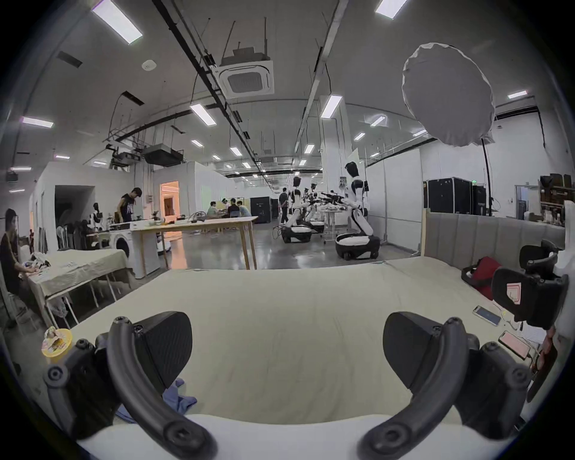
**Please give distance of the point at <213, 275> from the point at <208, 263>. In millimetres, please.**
About 2014 millimetres.

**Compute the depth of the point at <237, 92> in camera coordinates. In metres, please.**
About 2.58 metres.

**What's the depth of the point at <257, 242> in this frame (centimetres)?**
About 436 centimetres.

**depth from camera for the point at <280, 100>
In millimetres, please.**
About 5293 millimetres.

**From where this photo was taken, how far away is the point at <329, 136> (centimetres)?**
About 554 centimetres.

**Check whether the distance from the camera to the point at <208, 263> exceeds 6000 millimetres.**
No.

